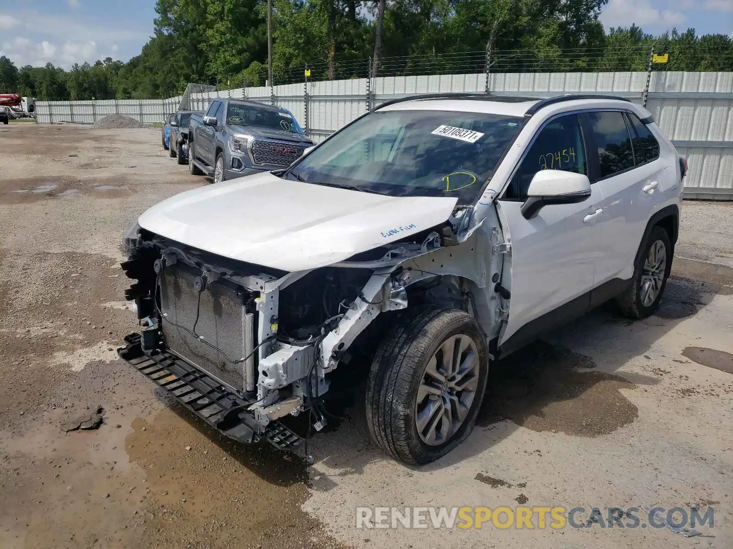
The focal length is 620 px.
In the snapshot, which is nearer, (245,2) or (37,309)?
(37,309)

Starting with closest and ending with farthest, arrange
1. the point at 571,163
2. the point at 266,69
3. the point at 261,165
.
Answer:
the point at 571,163, the point at 261,165, the point at 266,69

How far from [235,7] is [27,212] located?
4894 cm

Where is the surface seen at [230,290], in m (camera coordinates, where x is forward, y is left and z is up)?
(3.11, 0.69, -0.08)

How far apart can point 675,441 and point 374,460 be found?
1839 mm

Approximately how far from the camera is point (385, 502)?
308 cm

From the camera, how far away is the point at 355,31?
4209 centimetres

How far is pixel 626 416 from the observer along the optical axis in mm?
3998

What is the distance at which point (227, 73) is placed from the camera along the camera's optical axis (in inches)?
2167

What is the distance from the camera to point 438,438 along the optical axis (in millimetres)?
3406

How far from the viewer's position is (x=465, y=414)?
3.55 metres

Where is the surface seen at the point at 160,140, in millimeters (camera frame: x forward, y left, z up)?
(28641, 9571, 6228)

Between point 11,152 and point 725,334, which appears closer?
point 725,334

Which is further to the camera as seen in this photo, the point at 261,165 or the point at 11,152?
the point at 11,152

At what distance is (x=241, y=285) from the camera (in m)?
3.06

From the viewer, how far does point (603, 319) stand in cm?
570

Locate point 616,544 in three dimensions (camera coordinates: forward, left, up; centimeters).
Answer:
(283, -115, -124)

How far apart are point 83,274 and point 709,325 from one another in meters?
6.23

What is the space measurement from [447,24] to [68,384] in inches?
1598

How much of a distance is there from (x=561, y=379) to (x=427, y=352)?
5.93ft

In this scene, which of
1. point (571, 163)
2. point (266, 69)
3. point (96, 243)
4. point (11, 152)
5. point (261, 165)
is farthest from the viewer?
point (266, 69)

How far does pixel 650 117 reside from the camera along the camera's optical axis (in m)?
5.41

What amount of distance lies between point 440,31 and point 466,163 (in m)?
40.4
